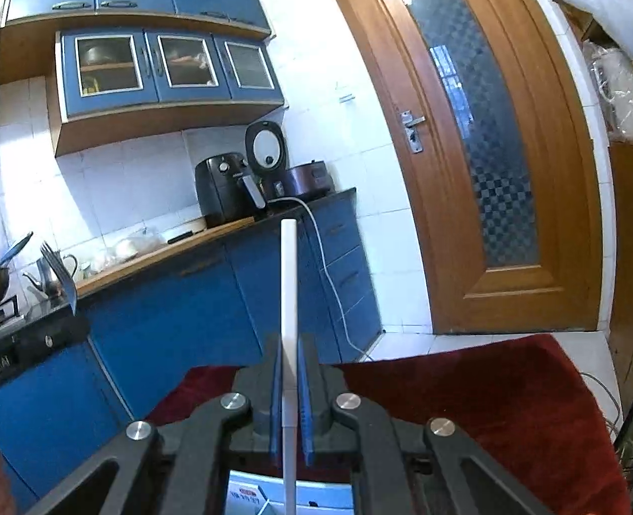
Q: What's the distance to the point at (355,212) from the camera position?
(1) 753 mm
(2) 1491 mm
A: (2)
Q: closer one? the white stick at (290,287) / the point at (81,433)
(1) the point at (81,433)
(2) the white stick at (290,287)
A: (2)
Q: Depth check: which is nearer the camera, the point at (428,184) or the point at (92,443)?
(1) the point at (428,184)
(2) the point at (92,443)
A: (2)
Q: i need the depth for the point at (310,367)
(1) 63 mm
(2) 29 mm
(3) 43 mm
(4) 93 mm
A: (4)
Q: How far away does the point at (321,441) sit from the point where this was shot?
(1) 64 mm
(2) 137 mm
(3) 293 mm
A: (1)
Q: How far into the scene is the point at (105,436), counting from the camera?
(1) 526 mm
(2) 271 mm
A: (1)
